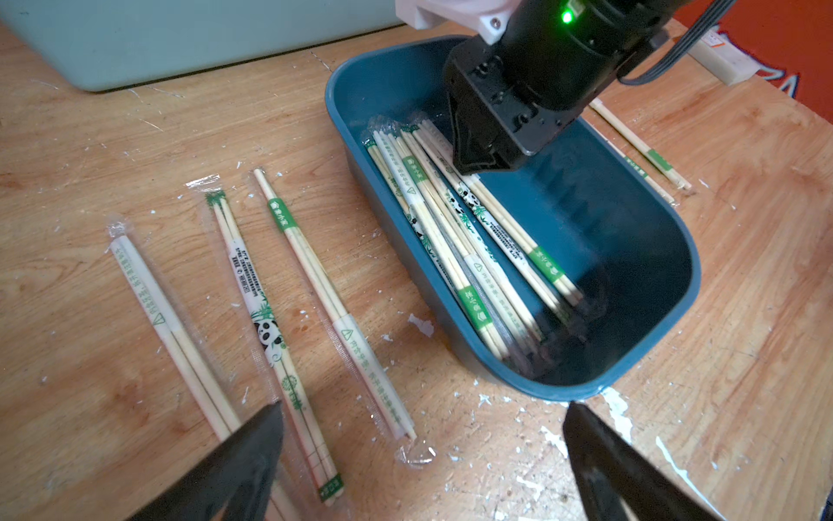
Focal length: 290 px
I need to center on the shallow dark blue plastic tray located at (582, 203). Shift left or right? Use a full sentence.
To line up with the shallow dark blue plastic tray located at (582, 203), the gripper must shift right.

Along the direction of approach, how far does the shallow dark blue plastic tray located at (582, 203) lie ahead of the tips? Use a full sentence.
Along the gripper's pointing direction, the shallow dark blue plastic tray located at (582, 203) lies ahead of the fingertips by 16 centimetres.

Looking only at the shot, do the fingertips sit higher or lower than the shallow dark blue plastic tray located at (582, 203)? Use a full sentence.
The fingertips are lower in the shot.

